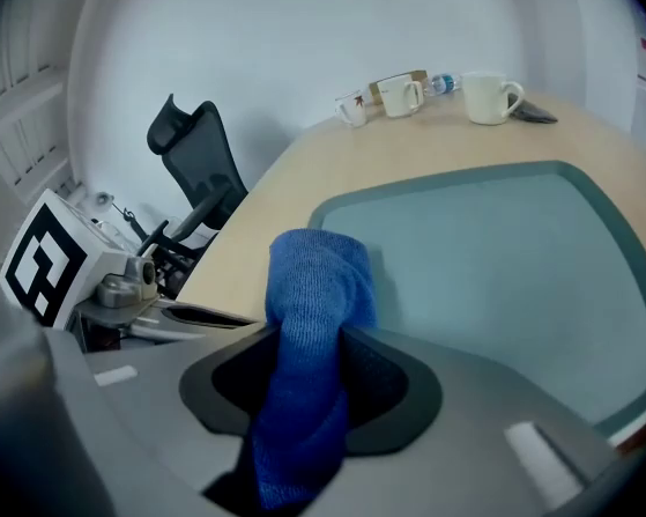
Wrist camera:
| range delta the spot at (415, 266) minus the cloth near (313, 282) | 29 mm |
| depth reading for the spot at (173, 279) | 2014 mm |
| measured depth of the spot at (165, 197) | 1331 mm |
| the cloth near (313, 282) → the spot at (369, 367) length | 52 mm |
